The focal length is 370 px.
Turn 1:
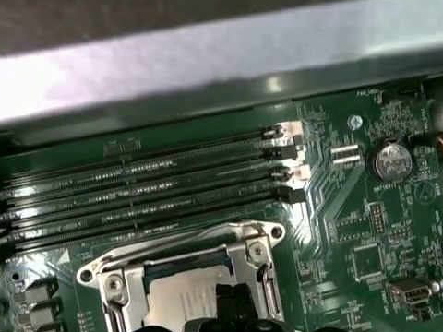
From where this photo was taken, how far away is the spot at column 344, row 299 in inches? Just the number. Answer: 7.6
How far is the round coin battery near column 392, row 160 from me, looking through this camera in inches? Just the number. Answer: 7.5
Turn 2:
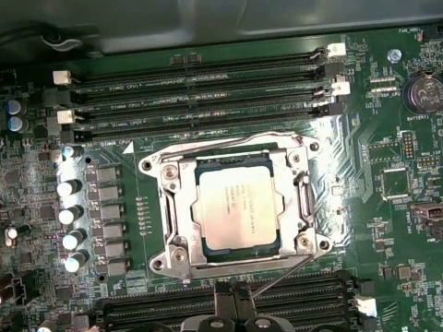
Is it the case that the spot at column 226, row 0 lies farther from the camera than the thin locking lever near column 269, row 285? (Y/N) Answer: N
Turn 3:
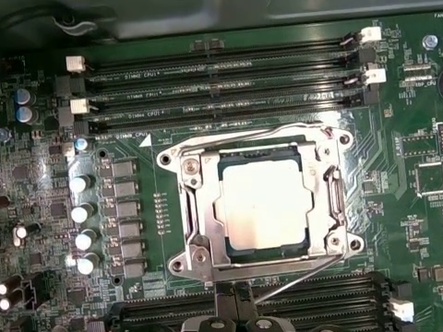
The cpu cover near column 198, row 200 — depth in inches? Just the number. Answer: 7.3
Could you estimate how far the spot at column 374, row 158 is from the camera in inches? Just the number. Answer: 7.7
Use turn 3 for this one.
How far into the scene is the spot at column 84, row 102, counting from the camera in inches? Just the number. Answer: 6.5
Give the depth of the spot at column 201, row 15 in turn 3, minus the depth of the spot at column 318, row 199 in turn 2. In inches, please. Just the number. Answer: -1.5
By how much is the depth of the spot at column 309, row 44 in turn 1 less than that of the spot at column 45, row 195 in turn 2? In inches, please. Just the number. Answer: 6.6
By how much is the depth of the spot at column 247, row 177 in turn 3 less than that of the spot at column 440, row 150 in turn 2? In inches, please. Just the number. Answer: 1.2
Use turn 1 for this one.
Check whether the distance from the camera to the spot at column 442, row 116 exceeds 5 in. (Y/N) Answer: Y
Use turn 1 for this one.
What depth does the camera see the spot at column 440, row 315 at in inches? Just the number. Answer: 8.0
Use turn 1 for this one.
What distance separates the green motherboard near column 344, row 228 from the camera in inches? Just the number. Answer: 7.6
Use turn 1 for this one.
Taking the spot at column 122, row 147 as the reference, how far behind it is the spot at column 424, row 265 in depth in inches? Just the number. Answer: 1.1
